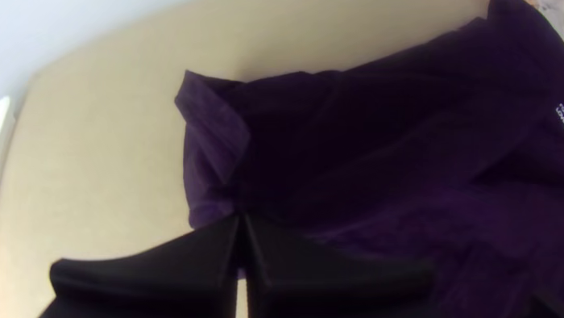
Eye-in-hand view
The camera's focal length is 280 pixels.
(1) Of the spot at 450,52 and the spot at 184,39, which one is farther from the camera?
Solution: The spot at 184,39 is further away.
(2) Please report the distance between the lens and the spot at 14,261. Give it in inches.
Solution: About 6.5 inches from the camera.
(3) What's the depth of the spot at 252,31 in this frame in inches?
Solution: Roughly 12.7 inches from the viewpoint.
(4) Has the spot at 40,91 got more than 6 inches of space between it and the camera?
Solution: yes
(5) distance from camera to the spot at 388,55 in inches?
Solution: The depth is 11.3 inches.
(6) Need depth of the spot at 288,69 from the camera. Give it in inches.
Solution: About 10.9 inches from the camera.
